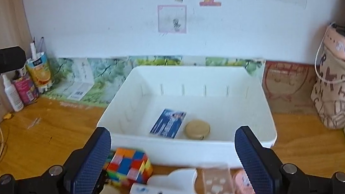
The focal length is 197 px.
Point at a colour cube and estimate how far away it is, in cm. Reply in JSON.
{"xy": [130, 165], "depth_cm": 28.8}
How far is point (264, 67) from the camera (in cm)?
46.6
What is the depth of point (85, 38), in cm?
54.5
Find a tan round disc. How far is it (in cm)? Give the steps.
Position in the image: (197, 129)
Edge pixels: (183, 129), (210, 129)
Size in pixels = 210 - 183 = 27 px
Actual size ≈ 5.6 cm
Distance from the camera = focal length * actual size / size in pixels = 197 * 5.6 / 27 = 40.9 cm
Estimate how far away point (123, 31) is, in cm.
51.0
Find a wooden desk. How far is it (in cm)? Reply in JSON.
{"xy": [313, 157], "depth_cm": 30.2}
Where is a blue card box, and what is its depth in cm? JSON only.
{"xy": [167, 122], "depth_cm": 39.8}
